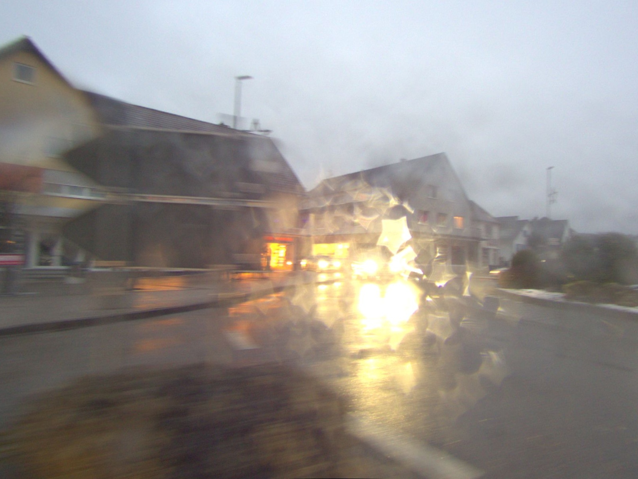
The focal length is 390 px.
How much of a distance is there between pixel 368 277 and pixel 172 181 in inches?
765

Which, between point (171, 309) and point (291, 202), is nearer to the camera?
point (171, 309)

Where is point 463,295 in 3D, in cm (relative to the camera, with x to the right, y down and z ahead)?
(430, 158, 1141)

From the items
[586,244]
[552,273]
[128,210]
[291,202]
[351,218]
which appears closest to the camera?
[128,210]

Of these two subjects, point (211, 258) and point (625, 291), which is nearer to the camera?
point (211, 258)

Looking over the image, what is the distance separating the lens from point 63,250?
2665 millimetres

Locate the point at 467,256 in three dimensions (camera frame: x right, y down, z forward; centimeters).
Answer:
(1868, 209, 4829)

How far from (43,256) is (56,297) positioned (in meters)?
8.72

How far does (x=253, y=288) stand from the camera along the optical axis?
13351 mm

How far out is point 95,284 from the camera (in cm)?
267

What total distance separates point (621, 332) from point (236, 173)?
7494 mm

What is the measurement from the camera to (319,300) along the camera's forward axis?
10725 mm

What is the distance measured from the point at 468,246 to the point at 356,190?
51.4ft

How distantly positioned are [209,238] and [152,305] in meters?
6.98

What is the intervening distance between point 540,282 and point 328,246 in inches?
1480

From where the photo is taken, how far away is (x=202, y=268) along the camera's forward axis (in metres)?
2.67

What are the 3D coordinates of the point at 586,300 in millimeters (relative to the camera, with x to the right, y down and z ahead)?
(6664, 1462, 9431)

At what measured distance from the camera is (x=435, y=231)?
3994cm

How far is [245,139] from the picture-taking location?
2.80m

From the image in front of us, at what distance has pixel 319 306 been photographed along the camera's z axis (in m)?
9.54

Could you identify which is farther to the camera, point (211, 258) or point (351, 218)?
point (351, 218)

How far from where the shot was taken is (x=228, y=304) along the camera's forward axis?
9749 mm

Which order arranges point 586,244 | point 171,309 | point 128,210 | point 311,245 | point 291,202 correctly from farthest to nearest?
point 311,245 → point 291,202 → point 586,244 → point 171,309 → point 128,210
